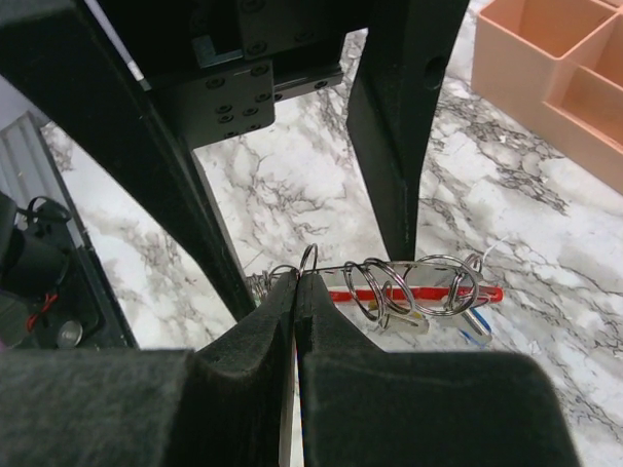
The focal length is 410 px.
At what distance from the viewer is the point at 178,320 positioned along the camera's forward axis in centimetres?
39.5

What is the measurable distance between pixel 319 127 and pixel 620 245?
0.976 feet

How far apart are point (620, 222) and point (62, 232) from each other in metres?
0.57

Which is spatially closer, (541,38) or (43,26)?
(43,26)

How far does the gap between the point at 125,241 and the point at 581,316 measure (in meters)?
0.44

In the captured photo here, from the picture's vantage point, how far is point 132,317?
41.1 cm

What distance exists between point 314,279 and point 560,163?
0.32m

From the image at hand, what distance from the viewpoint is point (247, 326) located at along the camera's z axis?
93mm

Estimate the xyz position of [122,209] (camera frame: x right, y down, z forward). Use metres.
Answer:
(-0.220, -0.028, 0.473)

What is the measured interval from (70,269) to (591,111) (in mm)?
537

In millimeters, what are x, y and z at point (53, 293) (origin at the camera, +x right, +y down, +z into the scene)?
(-279, 65, 439)

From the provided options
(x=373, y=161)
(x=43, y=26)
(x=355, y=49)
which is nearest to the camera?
(x=43, y=26)

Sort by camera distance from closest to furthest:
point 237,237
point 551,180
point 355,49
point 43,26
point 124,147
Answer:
point 43,26
point 124,147
point 551,180
point 237,237
point 355,49

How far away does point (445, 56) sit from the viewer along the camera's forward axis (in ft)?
0.36

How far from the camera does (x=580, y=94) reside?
33.3 cm

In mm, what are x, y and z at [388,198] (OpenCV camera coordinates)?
(28, -13, 145)

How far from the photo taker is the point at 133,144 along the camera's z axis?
0.326 ft

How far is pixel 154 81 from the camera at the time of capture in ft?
0.37

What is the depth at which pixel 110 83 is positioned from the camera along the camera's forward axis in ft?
0.28

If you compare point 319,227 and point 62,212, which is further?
point 62,212

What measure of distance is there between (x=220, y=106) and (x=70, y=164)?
488 mm

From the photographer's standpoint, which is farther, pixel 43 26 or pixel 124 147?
pixel 124 147

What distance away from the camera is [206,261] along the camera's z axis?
0.13 meters
